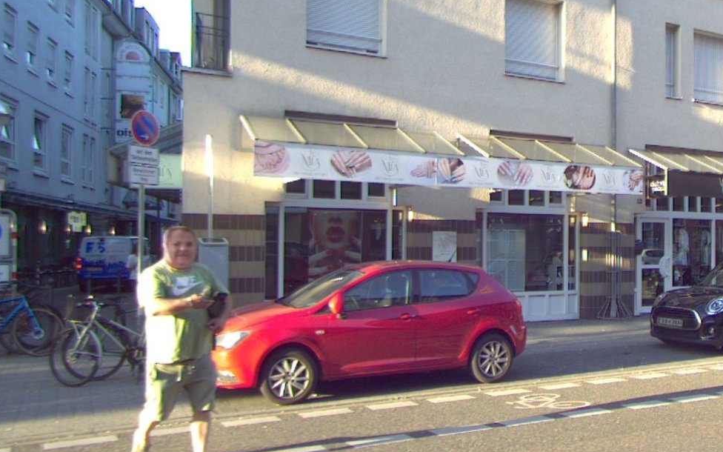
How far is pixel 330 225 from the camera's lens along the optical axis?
13789mm

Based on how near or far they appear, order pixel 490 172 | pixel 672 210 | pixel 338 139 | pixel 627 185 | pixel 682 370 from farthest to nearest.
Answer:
pixel 672 210 → pixel 627 185 → pixel 490 172 → pixel 338 139 → pixel 682 370

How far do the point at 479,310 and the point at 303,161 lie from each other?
4.14 metres

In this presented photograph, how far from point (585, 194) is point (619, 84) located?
2.56m

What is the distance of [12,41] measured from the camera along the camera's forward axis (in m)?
28.9

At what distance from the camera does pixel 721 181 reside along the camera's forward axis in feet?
48.0

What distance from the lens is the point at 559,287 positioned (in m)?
15.0

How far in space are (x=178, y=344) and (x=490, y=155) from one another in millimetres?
8339

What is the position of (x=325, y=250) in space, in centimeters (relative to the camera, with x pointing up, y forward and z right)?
(-42, 1375, -61)

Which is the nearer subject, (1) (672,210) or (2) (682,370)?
(2) (682,370)

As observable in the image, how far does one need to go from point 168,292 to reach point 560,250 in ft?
36.2

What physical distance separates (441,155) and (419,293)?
4387 millimetres

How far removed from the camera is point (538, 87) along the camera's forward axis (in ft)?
47.8

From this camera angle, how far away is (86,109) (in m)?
37.6

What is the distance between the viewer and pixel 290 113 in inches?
507

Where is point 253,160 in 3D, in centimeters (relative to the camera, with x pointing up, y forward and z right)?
(93, 1137, -154)

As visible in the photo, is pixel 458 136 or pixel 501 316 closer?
pixel 501 316

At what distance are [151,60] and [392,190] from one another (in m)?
41.6

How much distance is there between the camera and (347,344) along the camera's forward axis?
815cm

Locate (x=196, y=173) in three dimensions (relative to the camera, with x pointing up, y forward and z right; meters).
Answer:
(0.80, 12.37, -2.56)

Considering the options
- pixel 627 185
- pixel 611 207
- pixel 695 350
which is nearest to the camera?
pixel 695 350

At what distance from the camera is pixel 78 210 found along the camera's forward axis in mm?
38110

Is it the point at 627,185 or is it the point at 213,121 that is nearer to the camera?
the point at 213,121
